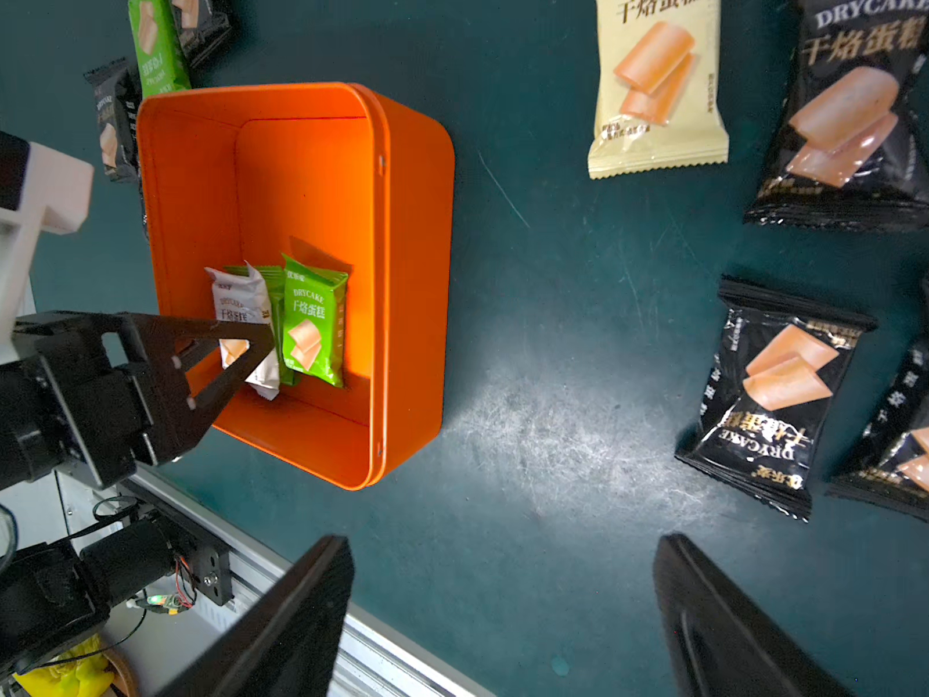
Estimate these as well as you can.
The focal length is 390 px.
Q1. After a 10 centimetres push forward along its pointing axis, is the end effector still shy of the white cookie packet at (238, 301)?
A1. Yep

Q2. The gripper needs to line up with the orange storage box at (309, 180); what side-to-side move does that take?
A2. 12.6 centimetres to the left

Q3. Could you work out how far sideways the hand needs to shift to line up with the white cookie packet at (238, 301)?
A3. 17.2 centimetres to the left

Q4. If we only count the gripper's forward direction, how far is the orange storage box at (309, 180) from the fingertips?
A4. 21.6 centimetres

Q5. In the tool frame, what's the up-or-down component of the offset to the orange storage box at (309, 180) from the tool axis?
A5. 6.2 centimetres up

